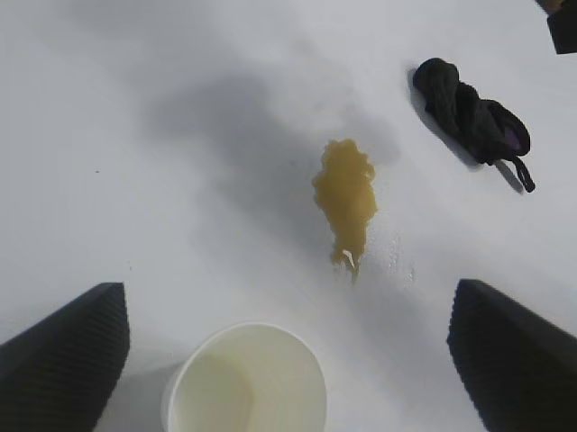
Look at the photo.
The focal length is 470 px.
Input: For my depth test, please say which of the surface at [368, 346] and the surface at [110, 230] is the farther object. Reply in plain English.
Output: The surface at [368, 346] is more distant.
Input: Quick one: depth of the surface at [539, 48]? Roughly is fine. Reply in plain English.
Output: I'd say 54 centimeters.
Input: What depth would a depth sensor at the camera report for the surface at [398, 243]? Roughly is fine. Reply in plain English.
Output: Around 36 centimeters.
Input: Measure the surface at [368, 346] to the surface at [398, 243], straight line. Roughly is fine. Reply in plain English.
Output: Straight line: 8 centimeters.
Input: I'd like to know the distance between the surface at [110, 230] and the surface at [387, 340]. Roughly is fine. Reply in plain English.
Output: Best guess: 19 centimeters.
Input: How far does the surface at [387, 340] lie from the point of view of this shot? Roughly is fine. Reply in plain English.
Output: Looks like 32 centimeters.
Input: I'm trying to tell which is farther from the camera, the surface at [444, 244] or the surface at [488, 317]. Reply in plain English.
Output: It's the surface at [444, 244].
